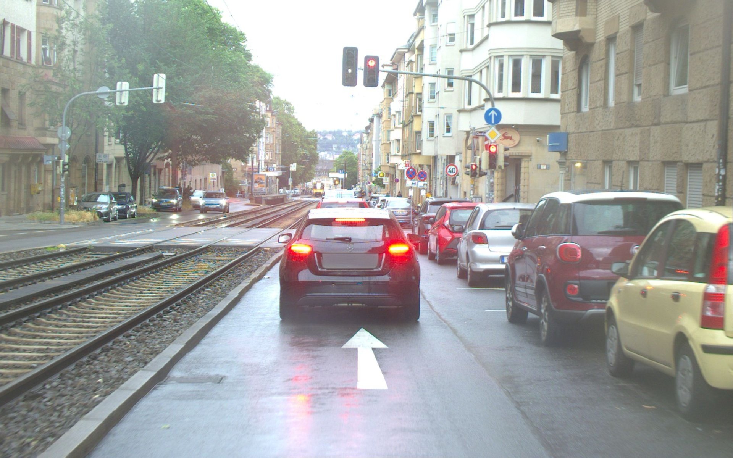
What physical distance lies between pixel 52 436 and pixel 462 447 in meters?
2.56

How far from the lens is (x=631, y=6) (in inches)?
1276

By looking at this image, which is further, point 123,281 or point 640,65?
point 640,65

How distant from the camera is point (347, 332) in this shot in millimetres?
15627

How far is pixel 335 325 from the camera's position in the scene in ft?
51.9

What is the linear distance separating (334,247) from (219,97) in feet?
208

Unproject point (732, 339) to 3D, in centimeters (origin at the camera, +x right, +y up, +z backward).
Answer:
(250, -78, -888)

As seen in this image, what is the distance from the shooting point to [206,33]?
7853 centimetres

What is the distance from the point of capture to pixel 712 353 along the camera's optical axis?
352 inches

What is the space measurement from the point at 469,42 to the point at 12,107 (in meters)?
28.5

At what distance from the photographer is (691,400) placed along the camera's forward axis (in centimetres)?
923

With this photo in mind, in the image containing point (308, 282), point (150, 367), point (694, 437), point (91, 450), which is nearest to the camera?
point (91, 450)

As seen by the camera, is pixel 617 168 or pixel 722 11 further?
pixel 617 168

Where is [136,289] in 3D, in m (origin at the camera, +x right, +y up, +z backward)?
(-3.88, -1.11, -22.38)

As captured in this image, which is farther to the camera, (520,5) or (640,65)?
(520,5)

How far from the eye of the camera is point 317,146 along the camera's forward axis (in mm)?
15631

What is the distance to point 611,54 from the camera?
34717mm

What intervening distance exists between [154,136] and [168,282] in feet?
180

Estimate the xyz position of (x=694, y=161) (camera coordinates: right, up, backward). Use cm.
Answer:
(652, 123, -2582)

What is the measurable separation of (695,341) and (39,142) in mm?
59606

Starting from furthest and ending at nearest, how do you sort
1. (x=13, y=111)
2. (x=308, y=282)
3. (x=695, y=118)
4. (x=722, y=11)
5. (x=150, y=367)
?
(x=13, y=111) → (x=695, y=118) → (x=722, y=11) → (x=308, y=282) → (x=150, y=367)

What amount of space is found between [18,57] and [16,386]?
5428 cm

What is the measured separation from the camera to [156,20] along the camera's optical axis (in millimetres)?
78890
